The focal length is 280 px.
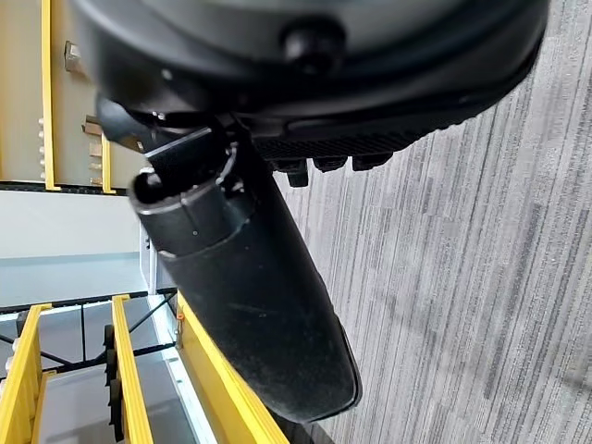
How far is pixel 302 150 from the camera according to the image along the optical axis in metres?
0.070

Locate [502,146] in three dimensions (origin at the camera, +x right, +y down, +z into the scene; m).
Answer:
(0.404, -0.160, 0.537)

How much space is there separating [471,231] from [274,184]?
64.3 cm

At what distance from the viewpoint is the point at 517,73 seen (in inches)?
1.91

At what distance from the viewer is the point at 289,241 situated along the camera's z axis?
6.7 cm

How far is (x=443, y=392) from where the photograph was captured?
641 mm

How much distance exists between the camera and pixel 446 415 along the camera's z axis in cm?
63.6

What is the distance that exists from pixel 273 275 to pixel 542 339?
0.653 metres

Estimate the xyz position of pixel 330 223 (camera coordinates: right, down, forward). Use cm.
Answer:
(12.5, -2.1, 94.6)

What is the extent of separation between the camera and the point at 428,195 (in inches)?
26.02

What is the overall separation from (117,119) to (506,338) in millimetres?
702

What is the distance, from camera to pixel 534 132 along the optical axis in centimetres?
49.8

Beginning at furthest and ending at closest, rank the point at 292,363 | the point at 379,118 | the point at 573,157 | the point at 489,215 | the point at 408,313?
the point at 408,313
the point at 489,215
the point at 573,157
the point at 292,363
the point at 379,118

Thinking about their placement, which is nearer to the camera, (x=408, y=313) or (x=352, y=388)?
(x=352, y=388)

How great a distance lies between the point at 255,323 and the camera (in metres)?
0.067

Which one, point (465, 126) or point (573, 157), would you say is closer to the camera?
point (573, 157)

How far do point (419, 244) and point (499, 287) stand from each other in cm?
18.3

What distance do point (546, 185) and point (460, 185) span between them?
0.145 meters

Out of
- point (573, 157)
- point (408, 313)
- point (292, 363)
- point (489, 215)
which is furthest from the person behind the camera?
point (408, 313)

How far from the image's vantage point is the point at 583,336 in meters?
0.449

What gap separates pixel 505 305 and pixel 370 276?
33.0cm

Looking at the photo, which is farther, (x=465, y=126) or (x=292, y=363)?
(x=465, y=126)

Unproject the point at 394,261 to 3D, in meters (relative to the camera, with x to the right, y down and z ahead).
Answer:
(0.268, 0.085, 0.741)
